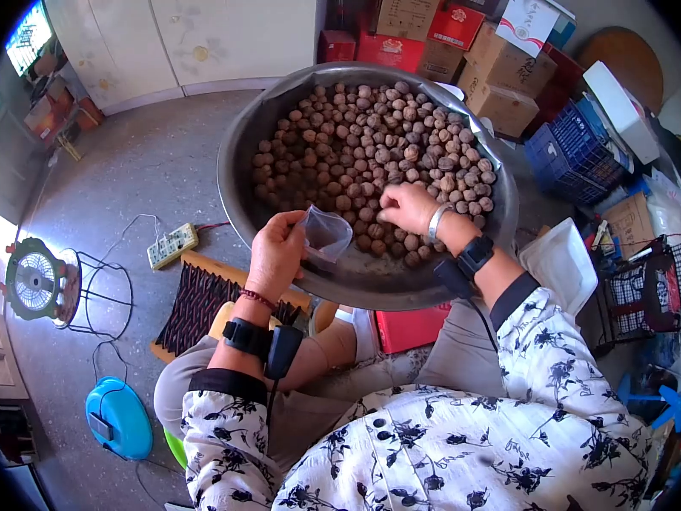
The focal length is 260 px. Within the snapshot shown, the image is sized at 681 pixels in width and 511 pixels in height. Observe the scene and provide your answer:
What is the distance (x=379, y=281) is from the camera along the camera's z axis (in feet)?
1.871

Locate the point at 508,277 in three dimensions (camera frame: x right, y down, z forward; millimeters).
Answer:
(233, 29, 311)

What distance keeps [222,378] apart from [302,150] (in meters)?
0.536

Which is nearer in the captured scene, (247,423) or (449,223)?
(247,423)

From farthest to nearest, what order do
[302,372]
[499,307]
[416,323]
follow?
[416,323] > [302,372] > [499,307]

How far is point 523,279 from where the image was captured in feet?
0.973

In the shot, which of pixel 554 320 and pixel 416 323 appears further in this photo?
pixel 416 323

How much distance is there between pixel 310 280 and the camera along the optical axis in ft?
1.330

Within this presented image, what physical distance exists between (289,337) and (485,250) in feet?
0.928

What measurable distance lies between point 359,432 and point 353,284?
345 mm

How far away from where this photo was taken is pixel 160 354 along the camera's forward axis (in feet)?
1.566

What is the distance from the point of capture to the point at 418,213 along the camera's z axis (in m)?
0.372

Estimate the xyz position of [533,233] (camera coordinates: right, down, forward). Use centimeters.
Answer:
(92.4, -11.0, 100.5)

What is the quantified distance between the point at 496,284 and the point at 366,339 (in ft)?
0.998

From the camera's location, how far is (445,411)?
9.31 inches

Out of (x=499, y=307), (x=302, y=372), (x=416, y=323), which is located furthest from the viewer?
(x=416, y=323)

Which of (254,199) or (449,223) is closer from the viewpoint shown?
(449,223)

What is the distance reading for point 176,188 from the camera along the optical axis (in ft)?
3.139

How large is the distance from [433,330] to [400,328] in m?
0.079

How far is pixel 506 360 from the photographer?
30.4 cm

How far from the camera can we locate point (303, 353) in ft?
1.624

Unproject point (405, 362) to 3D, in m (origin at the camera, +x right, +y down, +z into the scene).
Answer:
(0.134, 0.224, 0.503)

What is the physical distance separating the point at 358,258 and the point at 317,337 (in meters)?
0.193
